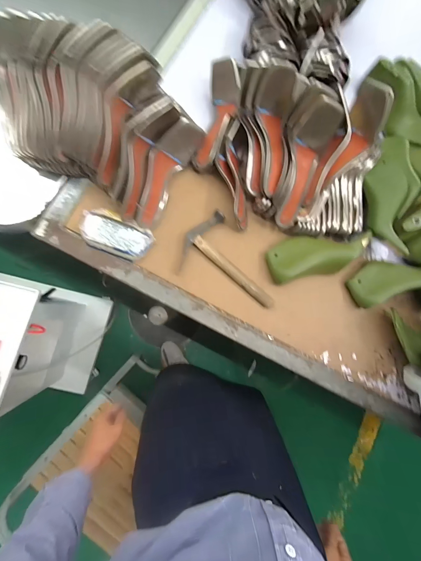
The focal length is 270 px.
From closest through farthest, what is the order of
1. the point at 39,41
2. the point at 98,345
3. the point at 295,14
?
the point at 39,41 → the point at 295,14 → the point at 98,345

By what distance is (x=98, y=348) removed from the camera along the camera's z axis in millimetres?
1175

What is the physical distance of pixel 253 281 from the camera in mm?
580

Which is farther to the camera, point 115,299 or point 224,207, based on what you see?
point 115,299

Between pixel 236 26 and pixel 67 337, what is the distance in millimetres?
1193

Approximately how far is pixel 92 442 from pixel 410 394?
2.145ft

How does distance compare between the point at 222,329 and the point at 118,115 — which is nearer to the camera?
the point at 118,115

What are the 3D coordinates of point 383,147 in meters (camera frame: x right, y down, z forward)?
(0.388, -0.301, 0.589)

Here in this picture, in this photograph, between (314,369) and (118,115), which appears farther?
(314,369)

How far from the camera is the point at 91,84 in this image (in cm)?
44.8

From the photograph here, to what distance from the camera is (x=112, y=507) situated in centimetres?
75.6

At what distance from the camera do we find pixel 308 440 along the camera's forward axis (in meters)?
1.610

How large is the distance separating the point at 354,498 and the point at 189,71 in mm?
1762

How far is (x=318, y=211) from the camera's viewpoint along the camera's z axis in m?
0.568

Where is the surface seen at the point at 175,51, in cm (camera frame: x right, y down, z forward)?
(-8.3, -54.9, 62.0)

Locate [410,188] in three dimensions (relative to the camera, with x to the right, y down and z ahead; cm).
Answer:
(42.9, -20.0, 56.5)

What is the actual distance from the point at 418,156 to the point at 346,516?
4.974ft

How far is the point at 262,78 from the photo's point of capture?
454 millimetres

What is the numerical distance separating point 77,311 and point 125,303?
0.646 feet

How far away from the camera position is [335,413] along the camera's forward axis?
5.012 feet

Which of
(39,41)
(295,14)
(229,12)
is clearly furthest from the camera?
(229,12)

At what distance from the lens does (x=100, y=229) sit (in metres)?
0.546

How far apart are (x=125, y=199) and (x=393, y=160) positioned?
1.908 feet
